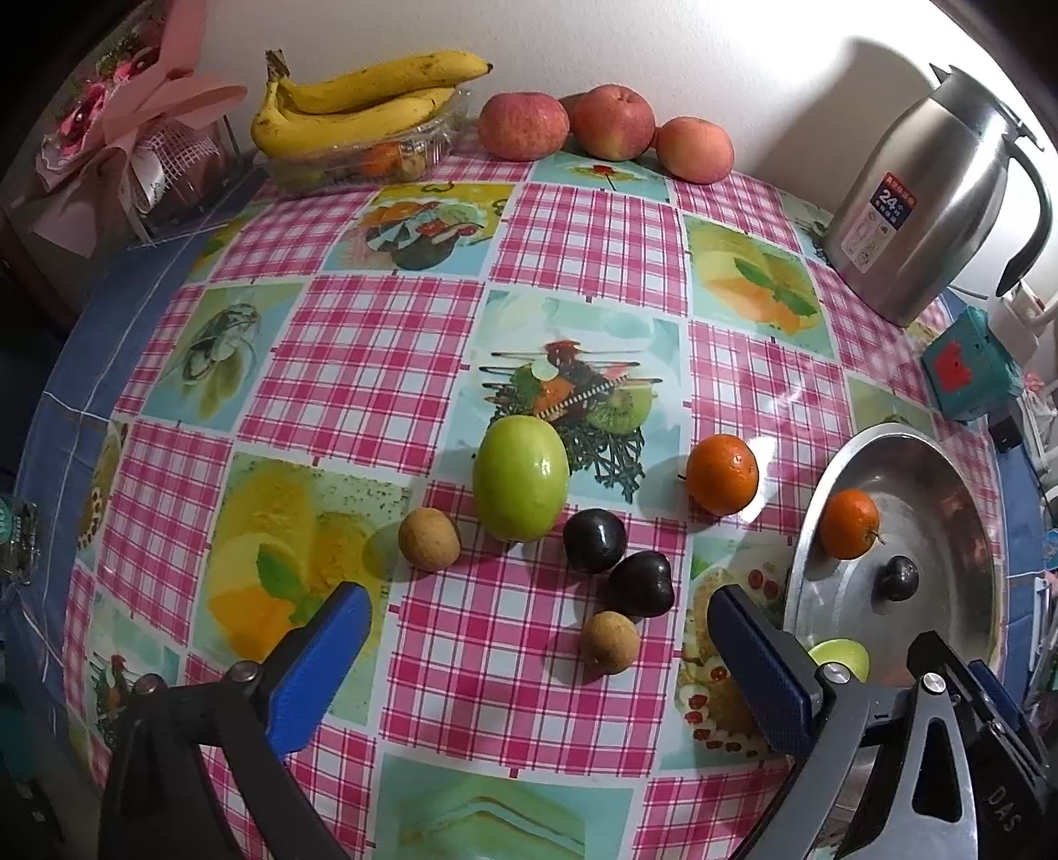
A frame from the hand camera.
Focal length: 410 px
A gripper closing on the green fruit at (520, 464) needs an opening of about 37 millimetres.
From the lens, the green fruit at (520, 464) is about 150 millimetres away.
